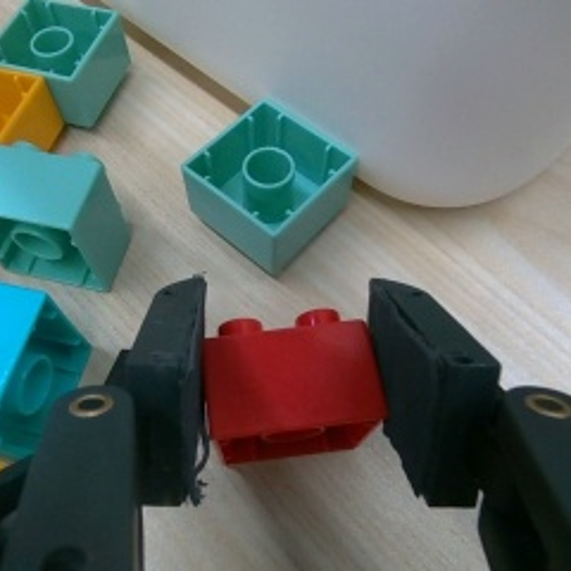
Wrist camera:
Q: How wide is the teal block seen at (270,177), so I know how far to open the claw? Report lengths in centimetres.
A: Approximately 3.6 cm
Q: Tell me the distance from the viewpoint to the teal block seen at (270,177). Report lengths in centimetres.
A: Approximately 13.6 cm
